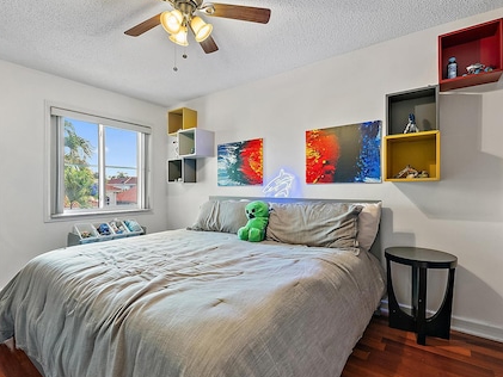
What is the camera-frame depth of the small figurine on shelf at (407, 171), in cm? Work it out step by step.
Opposite edges: (396, 174), (420, 173)
Actual size parallel to the image plane ≈ 19.1 cm
Size in the image = √((420 − 396)² + (174 − 173)²) = 24 px
Focal length ≈ 280 px
Depth = focal length × actual size ÷ size in the image = 280 × 19.1 ÷ 24 = 222.8 cm
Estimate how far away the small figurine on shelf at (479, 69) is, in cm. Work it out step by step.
Opposite edges: (463, 72), (494, 66)
Actual size parallel to the image plane ≈ 22.0 cm
Size in the image = √((494 − 463)² + (72 − 66)²) = 32 px
Depth = focal length × actual size ÷ size in the image = 280 × 22.0 ÷ 32 = 192.5 cm
